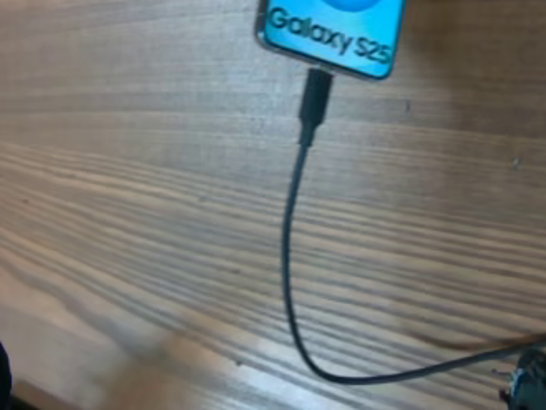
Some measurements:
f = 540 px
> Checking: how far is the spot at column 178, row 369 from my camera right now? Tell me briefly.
About 391 mm.
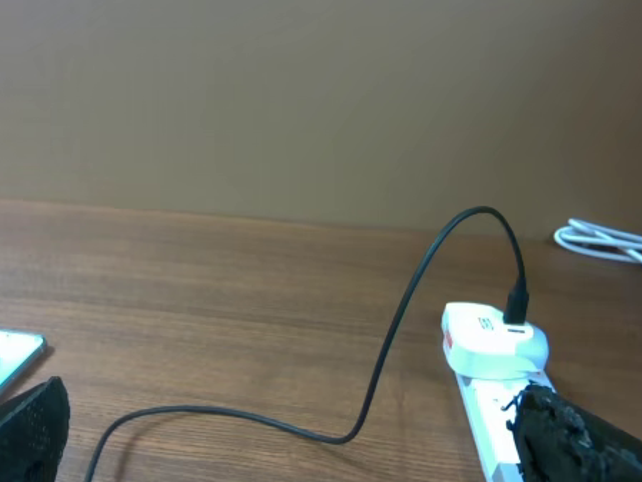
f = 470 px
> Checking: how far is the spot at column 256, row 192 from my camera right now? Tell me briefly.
About 629 mm.
